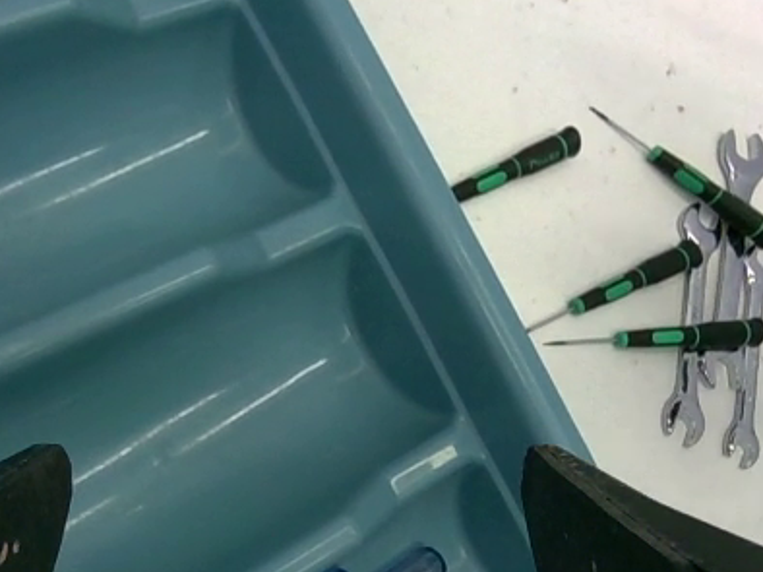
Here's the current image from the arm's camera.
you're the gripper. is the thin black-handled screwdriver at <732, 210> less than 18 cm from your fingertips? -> No
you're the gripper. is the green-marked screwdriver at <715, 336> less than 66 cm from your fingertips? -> Yes
